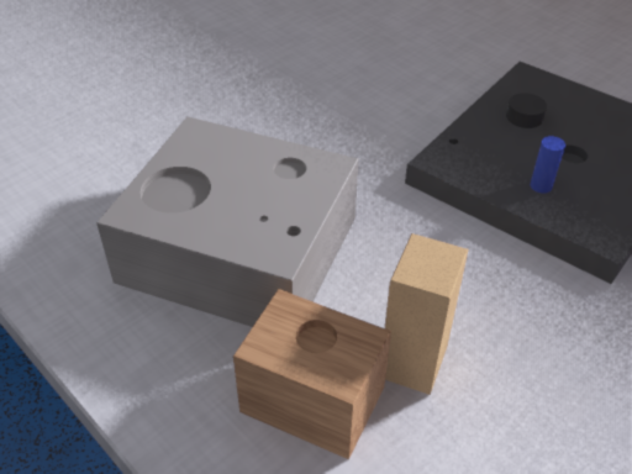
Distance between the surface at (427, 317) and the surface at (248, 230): 0.134 meters
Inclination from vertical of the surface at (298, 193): 90°
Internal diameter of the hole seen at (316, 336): 0.024 meters
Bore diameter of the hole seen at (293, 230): 0.010 meters
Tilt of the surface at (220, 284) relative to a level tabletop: 90°
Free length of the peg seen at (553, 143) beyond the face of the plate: 0.041 meters
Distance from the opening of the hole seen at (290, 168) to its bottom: 0.004 meters
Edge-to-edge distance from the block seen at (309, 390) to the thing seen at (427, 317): 0.005 meters
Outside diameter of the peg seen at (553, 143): 0.017 meters
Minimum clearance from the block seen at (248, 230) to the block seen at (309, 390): 0.008 meters
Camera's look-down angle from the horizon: 45°
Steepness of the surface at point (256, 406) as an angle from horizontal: 90°
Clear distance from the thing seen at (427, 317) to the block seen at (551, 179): 0.119 meters
